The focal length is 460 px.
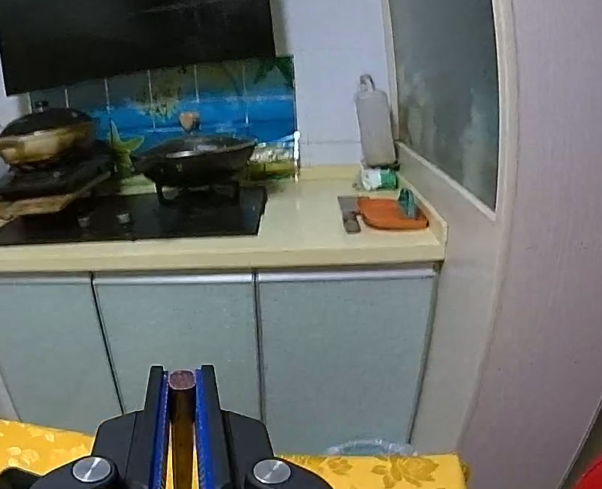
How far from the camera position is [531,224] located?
0.62m

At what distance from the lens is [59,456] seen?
0.50 meters

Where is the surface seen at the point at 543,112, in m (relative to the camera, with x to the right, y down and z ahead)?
(0.346, -0.179, 0.560)

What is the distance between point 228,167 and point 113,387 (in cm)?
62.0

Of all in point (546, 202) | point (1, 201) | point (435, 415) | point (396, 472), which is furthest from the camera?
point (1, 201)

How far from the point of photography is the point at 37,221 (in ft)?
3.66

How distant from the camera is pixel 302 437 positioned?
110.1 centimetres

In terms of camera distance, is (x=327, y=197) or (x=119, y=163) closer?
(x=327, y=197)

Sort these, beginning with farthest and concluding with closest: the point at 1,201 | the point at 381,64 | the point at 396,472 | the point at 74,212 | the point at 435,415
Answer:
the point at 381,64 → the point at 74,212 → the point at 1,201 → the point at 435,415 → the point at 396,472

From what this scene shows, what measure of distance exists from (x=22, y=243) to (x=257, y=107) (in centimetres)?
78.3

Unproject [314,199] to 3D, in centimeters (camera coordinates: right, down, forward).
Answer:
(3.7, -11.8, 122.4)

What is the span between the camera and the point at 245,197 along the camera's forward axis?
1222 mm

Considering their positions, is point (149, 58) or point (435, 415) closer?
point (435, 415)

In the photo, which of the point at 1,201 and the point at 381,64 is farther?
the point at 381,64

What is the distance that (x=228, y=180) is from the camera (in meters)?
1.15

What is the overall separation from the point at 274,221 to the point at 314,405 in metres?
0.45

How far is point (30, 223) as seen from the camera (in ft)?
3.67

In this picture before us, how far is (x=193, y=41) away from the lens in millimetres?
1164

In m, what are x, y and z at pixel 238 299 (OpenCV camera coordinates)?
(-0.129, 0.114, 0.956)

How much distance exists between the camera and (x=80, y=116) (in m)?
1.11

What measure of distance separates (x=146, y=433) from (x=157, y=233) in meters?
0.98

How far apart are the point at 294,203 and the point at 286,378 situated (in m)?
0.45

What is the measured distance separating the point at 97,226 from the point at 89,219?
0.03 m
